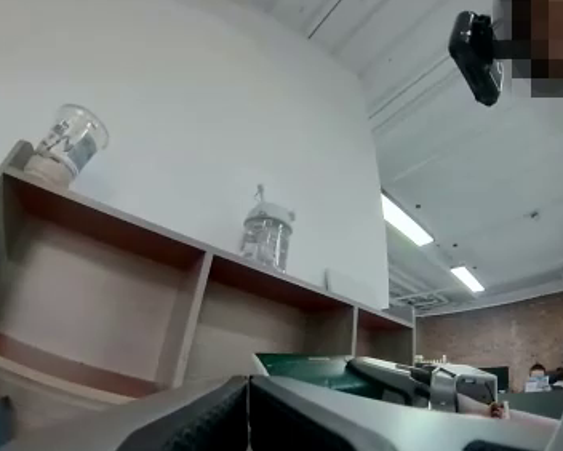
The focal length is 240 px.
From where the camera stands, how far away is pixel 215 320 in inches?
16.05

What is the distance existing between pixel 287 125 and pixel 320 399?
81.2 cm

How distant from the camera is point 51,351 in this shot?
0.23 meters

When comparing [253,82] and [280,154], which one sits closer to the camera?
[280,154]

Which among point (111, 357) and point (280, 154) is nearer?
point (111, 357)

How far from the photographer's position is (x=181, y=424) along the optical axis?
0.175 ft

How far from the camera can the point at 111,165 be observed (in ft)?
1.32

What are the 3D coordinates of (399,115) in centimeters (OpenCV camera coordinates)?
(90.6, -85.0, 176.4)

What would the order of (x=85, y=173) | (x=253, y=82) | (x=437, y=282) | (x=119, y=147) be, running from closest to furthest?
(x=85, y=173) < (x=119, y=147) < (x=253, y=82) < (x=437, y=282)

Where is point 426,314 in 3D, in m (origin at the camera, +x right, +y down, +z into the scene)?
(3.278, 1.863, 4.837)

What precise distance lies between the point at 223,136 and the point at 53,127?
0.40 meters

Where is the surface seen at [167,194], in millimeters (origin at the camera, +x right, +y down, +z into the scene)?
(-226, -67, 451)

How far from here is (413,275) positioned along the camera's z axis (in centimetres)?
399.3

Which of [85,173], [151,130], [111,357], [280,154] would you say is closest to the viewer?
[111,357]

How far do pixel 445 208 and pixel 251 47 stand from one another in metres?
2.58

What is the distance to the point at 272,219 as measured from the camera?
437 millimetres

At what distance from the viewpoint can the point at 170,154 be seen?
0.49 m

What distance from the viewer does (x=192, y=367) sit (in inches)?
13.74

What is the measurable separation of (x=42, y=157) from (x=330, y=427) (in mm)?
395

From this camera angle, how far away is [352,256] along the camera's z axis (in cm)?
72.2

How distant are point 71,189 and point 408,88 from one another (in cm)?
198.1

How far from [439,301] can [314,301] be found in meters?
5.47

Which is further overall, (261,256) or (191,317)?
(261,256)
